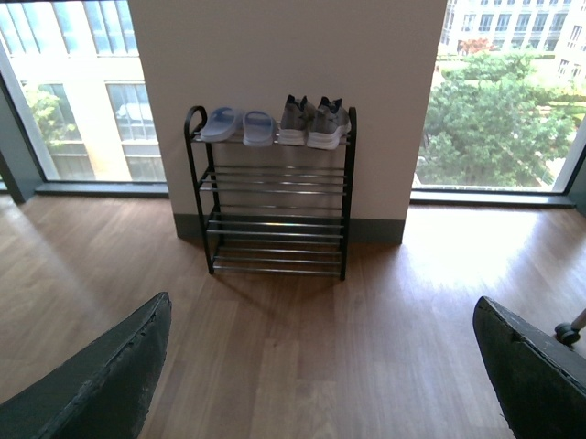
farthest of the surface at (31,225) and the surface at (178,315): surface at (31,225)
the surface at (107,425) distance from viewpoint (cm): 7.1
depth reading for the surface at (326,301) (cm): 113.1
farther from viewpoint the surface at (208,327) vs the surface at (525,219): surface at (525,219)
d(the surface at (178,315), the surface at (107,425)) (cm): 109.1
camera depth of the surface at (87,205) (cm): 169.5
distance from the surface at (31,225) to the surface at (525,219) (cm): 211.5
